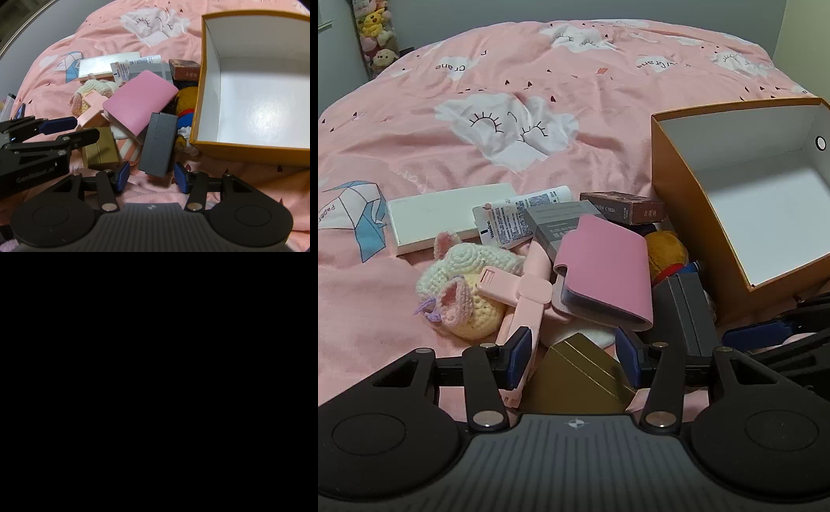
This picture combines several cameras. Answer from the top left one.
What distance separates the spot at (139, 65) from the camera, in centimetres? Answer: 27.5 centimetres
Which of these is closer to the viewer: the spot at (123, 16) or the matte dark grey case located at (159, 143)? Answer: the matte dark grey case located at (159, 143)
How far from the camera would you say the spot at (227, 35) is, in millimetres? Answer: 191 millimetres
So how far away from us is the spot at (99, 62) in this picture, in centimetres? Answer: 31.0 centimetres
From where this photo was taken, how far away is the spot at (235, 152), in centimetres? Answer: 12.9 centimetres
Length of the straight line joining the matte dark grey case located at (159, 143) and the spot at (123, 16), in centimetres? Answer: 45.9 centimetres
